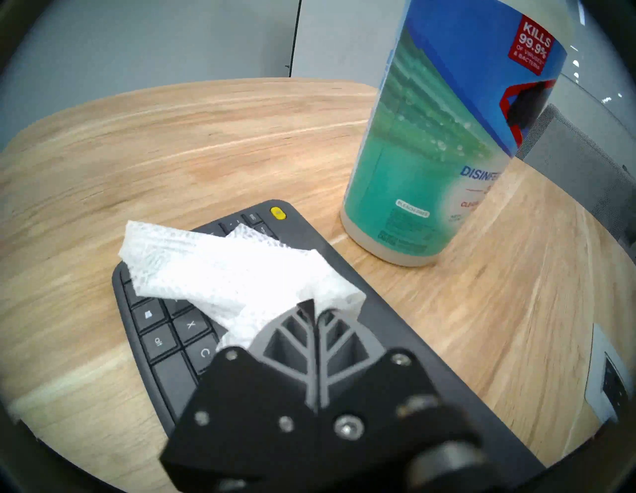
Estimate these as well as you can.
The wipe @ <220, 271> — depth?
13.4 centimetres
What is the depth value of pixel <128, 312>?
12.2 centimetres
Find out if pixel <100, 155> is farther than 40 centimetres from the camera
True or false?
false
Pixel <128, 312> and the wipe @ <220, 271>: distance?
5.8 centimetres
